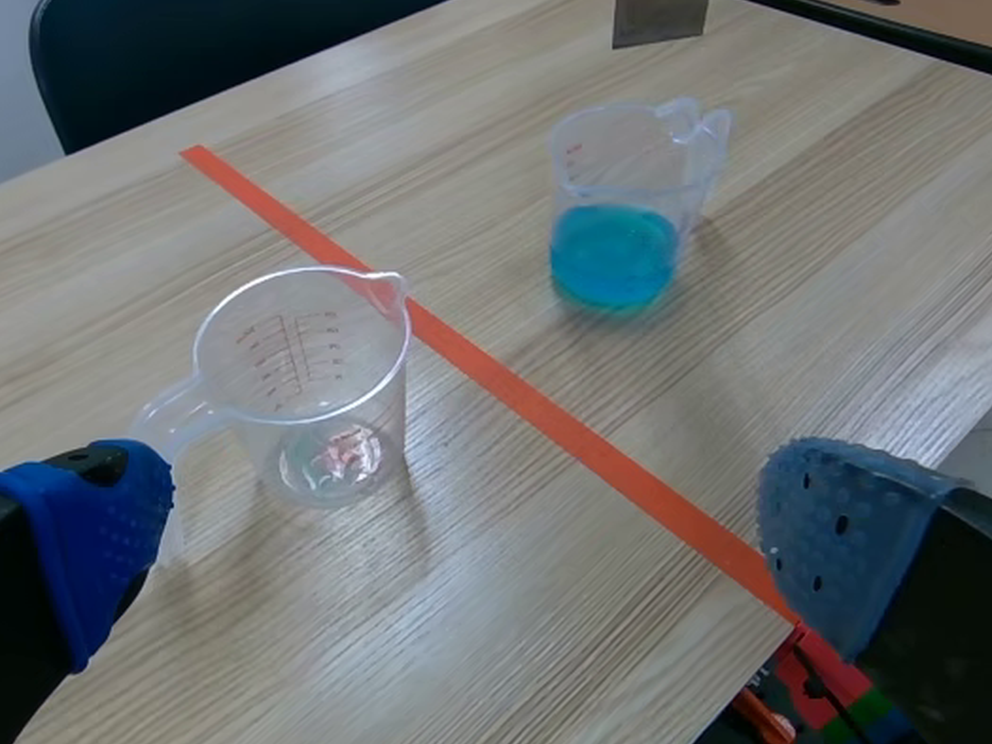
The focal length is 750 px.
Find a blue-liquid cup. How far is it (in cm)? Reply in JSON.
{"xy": [637, 167], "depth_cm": 44.9}
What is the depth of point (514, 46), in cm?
67.2
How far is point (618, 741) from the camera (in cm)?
29.1
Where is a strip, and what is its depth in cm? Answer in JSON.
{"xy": [671, 510], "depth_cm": 35.5}
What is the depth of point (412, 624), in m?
0.327
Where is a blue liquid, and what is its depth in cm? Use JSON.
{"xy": [613, 252], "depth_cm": 40.5}
